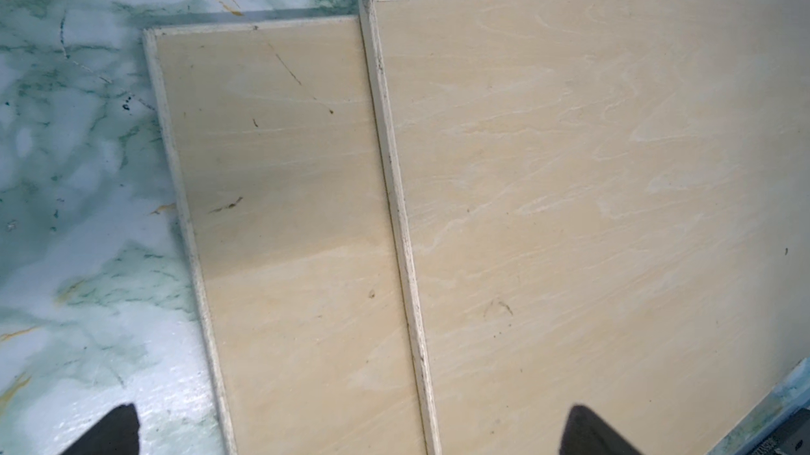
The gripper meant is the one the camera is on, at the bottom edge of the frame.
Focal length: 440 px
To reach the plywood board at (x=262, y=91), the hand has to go left.
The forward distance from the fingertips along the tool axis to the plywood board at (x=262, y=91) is 3.8 inches.
